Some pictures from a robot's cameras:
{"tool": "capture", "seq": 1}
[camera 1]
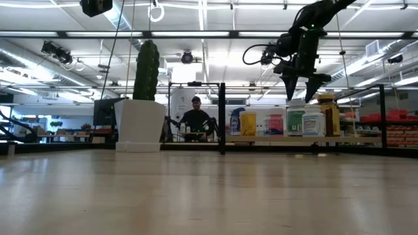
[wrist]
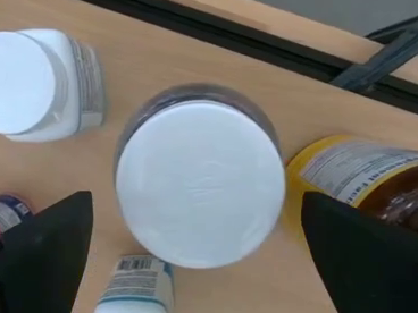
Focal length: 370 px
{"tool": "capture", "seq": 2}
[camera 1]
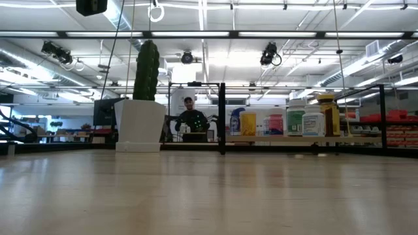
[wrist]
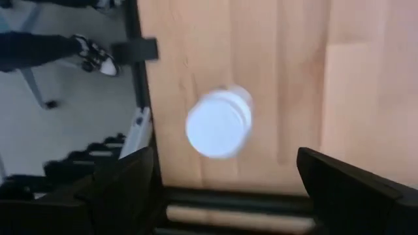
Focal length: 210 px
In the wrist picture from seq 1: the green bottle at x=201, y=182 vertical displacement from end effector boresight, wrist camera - Up 0.008 m
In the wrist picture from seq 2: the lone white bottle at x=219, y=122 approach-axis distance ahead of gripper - 0.043 m
